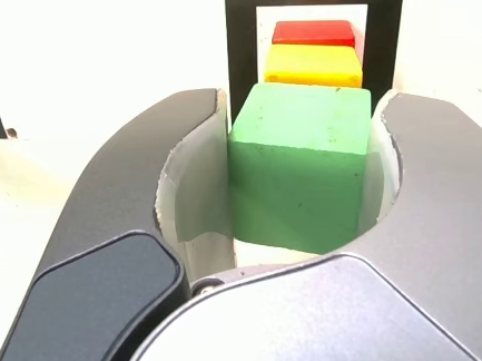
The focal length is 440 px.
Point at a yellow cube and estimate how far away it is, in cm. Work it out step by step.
Position in the image: (292, 64)
Edges: (266, 62), (361, 67)
Span in pixels = √((361 − 266)² + (67 − 62)²) = 95 px
Physical span ≈ 4.0 cm
Depth = focal length × physical span ÷ span in pixels = 440 × 4.0 ÷ 95 = 18.5 cm
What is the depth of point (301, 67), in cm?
18.2
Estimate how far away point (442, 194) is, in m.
0.071
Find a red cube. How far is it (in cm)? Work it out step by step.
Position in the image: (289, 32)
Edges: (274, 30), (353, 34)
Span in pixels = √((353 − 274)² + (34 − 30)²) = 79 px
Physical span ≈ 4.0 cm
Depth = focal length × physical span ÷ span in pixels = 440 × 4.0 ÷ 79 = 22.3 cm
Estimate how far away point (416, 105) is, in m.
0.095
